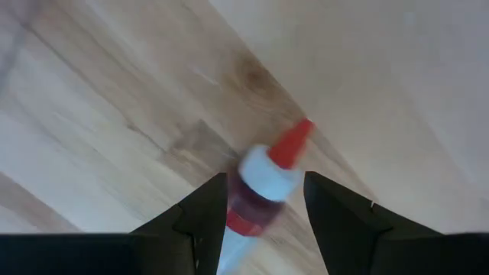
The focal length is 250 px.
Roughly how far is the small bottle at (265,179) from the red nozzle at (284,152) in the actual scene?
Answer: 1.7 centimetres
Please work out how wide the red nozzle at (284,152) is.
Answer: 1.3 centimetres
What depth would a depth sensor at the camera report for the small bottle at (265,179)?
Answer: 12.3 centimetres
